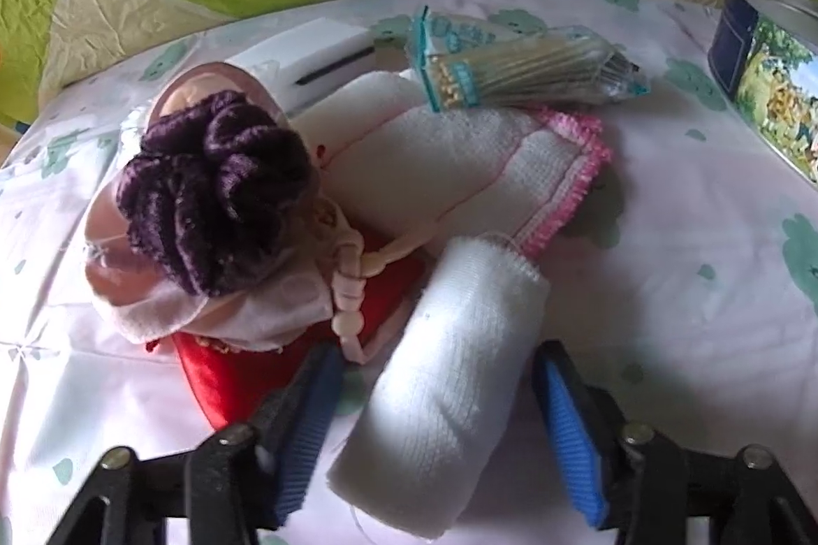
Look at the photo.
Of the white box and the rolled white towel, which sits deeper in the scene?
The more distant is the white box.
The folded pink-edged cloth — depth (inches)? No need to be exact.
About 6 inches.
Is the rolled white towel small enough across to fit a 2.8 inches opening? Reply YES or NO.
YES
